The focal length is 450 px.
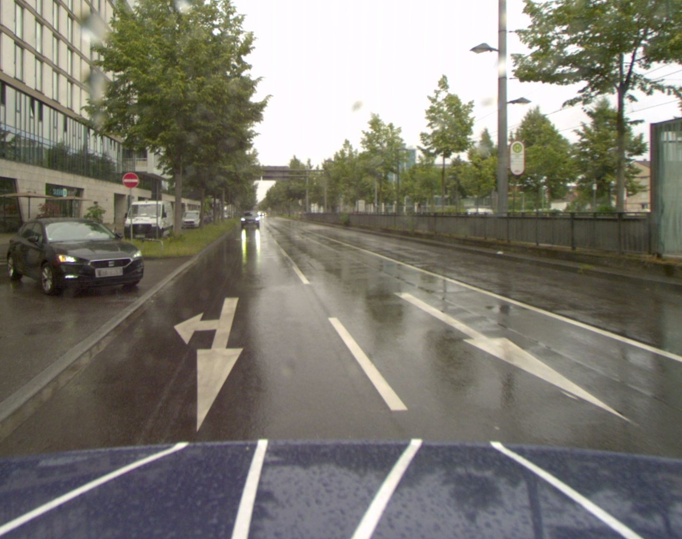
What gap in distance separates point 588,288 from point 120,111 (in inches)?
678

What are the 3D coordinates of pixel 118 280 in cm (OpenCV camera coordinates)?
(-411, 23, 784)

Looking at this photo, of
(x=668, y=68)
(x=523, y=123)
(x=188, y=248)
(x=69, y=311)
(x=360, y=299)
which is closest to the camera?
(x=69, y=311)

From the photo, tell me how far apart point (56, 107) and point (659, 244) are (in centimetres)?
3886

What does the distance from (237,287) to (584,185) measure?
44203 mm

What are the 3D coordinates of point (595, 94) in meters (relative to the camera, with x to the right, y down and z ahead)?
(5.80, -4.14, 11.43)

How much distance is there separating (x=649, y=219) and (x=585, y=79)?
12.5ft

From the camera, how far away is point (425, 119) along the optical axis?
66.4ft

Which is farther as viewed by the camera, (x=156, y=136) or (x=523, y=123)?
(x=523, y=123)

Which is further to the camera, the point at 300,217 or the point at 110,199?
the point at 300,217

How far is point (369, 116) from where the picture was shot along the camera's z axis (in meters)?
29.8

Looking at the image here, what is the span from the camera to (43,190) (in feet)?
102

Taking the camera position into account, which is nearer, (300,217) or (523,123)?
(523,123)

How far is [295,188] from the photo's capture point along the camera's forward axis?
76.3 meters

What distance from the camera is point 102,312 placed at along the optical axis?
715 cm

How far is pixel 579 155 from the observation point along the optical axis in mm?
46462

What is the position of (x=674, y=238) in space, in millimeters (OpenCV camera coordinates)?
(6032, -673, 9665)

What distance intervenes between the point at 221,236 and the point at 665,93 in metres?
21.3

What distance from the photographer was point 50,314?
6.81 meters

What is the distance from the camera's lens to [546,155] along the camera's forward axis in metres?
31.8

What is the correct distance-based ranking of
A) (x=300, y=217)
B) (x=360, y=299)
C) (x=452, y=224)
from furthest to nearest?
(x=300, y=217) > (x=452, y=224) > (x=360, y=299)

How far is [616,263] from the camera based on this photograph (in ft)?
36.2

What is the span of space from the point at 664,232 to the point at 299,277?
7.25 m
